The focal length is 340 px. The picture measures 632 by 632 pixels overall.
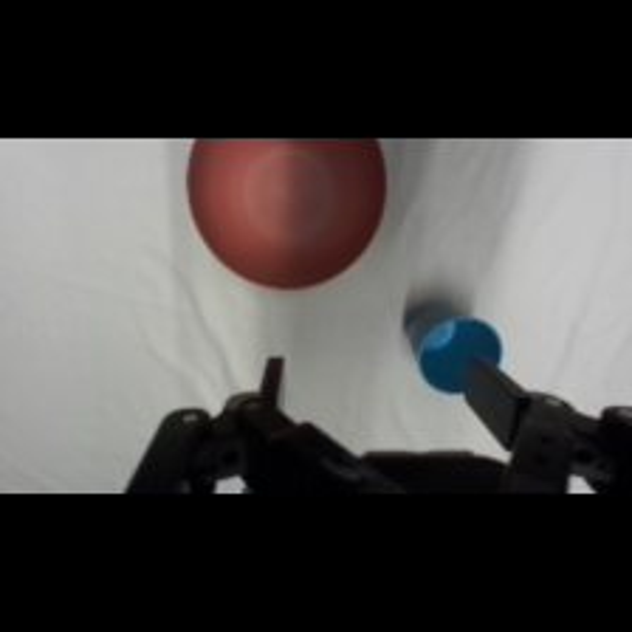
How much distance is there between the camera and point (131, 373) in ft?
1.376

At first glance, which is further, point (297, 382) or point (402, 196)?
point (297, 382)

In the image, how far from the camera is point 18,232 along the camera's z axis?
36.9 centimetres

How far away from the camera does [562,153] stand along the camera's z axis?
1.150 ft

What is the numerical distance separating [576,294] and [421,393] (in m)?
0.211

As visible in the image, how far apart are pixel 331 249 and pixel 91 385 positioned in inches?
13.38

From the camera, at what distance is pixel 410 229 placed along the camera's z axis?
37.1cm

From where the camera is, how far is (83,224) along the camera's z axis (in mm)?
367

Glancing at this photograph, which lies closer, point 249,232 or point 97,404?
point 249,232

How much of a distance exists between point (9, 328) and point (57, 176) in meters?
0.191

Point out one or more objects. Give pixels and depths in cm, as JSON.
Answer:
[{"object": "blue cup", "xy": [455, 351], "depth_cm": 38.5}, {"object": "pink bowl", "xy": [286, 207], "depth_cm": 36.0}]

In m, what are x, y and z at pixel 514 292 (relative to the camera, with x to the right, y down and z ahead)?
(0.227, -0.033, 0.392)

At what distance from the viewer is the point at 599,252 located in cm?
38.0

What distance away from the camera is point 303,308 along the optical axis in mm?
397

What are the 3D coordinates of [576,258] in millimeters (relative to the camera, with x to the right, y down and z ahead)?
(290, -70, 381)

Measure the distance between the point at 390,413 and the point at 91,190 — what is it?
16.76 inches

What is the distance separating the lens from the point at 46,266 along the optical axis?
380mm

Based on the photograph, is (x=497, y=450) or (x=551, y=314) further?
(x=497, y=450)
